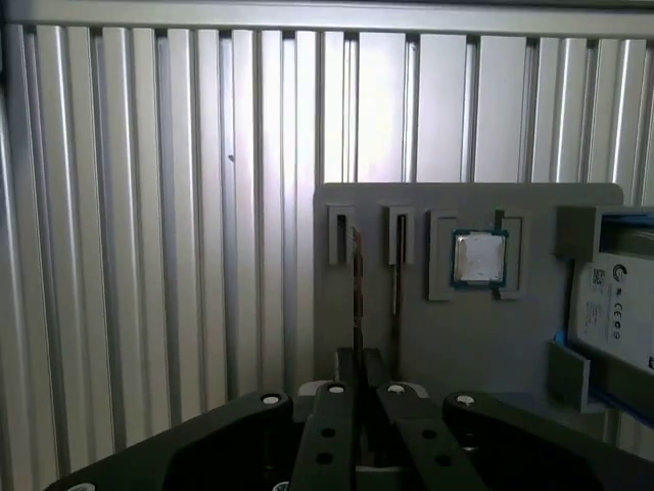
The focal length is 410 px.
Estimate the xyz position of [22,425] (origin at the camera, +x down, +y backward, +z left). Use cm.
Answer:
(12.1, -27.8, 21.2)

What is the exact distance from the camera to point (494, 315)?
26.9 cm

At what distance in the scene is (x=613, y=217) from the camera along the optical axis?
9.03 inches

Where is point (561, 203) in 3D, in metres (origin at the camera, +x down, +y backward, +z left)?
(-0.031, -0.261, -0.153)

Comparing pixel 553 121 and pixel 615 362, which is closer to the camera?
pixel 615 362

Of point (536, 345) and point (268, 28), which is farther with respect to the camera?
point (536, 345)

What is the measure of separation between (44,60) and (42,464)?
272 mm

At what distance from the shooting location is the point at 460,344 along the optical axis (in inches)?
10.67

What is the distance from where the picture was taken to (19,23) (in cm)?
24.5

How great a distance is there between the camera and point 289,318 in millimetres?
275

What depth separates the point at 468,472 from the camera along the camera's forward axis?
73 mm

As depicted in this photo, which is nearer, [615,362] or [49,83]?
[615,362]

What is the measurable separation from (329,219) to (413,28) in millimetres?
134

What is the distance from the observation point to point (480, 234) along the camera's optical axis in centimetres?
25.2

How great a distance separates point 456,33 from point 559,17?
67 millimetres

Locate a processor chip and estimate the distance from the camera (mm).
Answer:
[479, 257], 253 mm

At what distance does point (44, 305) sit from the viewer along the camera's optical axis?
269 mm

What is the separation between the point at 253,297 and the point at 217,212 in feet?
0.201
